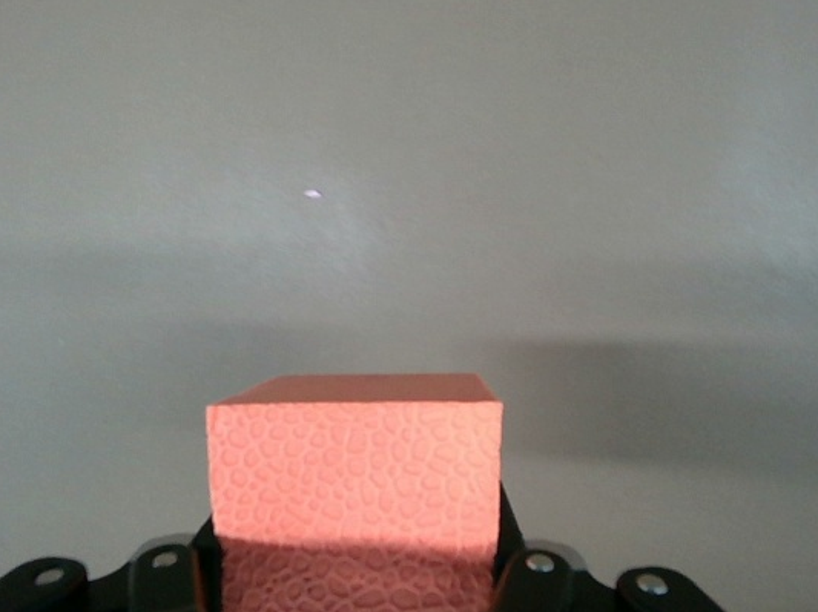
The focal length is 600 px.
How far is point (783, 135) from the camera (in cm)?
29.6
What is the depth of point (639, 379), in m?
0.319
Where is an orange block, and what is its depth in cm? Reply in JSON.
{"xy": [356, 493], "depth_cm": 12.2}
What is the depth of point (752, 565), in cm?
31.6
